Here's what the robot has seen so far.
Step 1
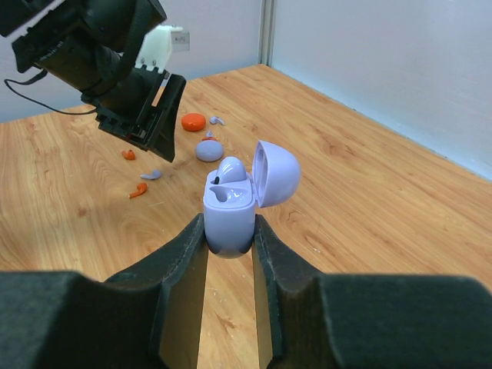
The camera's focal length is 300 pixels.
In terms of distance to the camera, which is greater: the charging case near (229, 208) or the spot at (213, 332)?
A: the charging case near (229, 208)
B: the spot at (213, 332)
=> B
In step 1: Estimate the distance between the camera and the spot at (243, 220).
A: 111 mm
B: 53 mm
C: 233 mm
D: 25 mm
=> A
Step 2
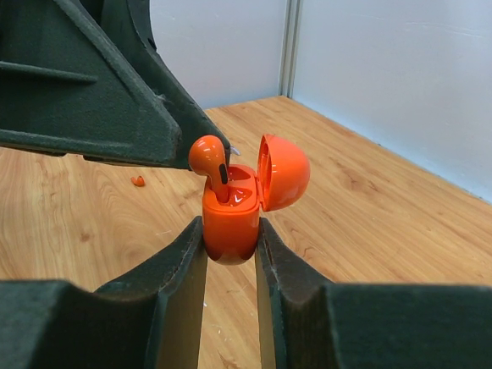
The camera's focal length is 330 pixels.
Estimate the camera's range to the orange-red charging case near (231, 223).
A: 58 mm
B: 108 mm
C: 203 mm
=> B
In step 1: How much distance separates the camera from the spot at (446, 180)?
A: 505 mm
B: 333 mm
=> A
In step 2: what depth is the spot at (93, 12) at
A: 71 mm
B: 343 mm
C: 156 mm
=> C
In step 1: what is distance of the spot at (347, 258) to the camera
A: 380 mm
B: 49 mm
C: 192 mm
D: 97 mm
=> A
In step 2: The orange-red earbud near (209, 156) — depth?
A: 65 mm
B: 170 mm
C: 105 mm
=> C
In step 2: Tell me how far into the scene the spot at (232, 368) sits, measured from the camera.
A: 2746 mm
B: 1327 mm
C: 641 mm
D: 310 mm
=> D
